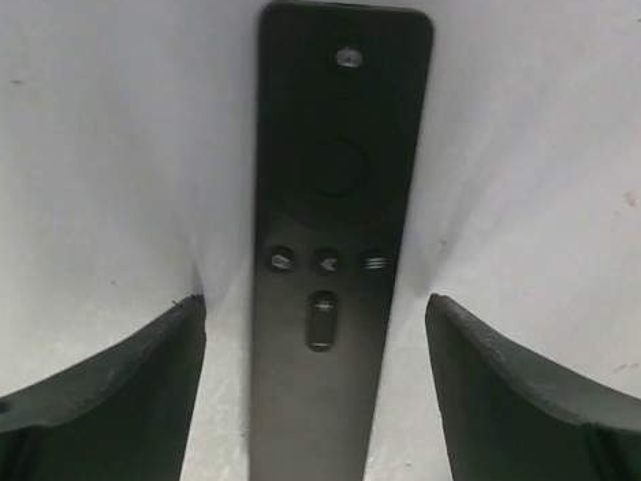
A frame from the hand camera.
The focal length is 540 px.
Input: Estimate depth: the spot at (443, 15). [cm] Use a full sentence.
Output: From the viewpoint of this photo, the spot at (443, 15) is 12.2cm away.
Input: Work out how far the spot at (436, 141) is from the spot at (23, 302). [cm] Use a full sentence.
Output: Going straight from the spot at (436, 141) to the spot at (23, 302) covers 11.9cm.
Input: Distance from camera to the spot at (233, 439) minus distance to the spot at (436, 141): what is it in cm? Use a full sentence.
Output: The additional distance from the camera to the spot at (233, 439), beyond the spot at (436, 141), is 4.1cm.
